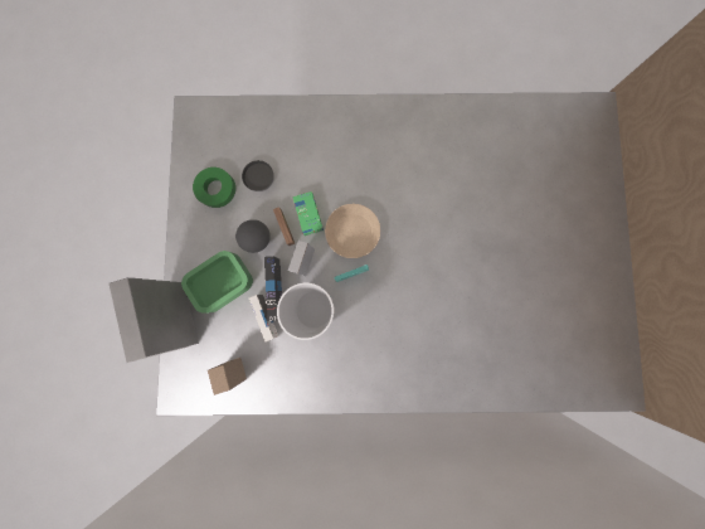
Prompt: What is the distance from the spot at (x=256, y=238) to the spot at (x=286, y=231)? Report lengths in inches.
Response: 2.2

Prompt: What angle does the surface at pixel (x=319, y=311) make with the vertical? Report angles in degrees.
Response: 90

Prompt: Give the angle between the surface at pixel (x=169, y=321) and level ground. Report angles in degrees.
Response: 90

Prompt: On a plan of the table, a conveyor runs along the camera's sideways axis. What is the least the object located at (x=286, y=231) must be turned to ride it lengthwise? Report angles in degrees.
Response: 68

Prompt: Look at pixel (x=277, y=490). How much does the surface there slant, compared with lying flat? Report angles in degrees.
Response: 90

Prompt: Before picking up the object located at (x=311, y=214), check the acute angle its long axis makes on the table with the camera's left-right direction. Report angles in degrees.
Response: 74

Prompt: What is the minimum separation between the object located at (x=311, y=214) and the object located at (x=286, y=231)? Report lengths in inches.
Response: 0.8

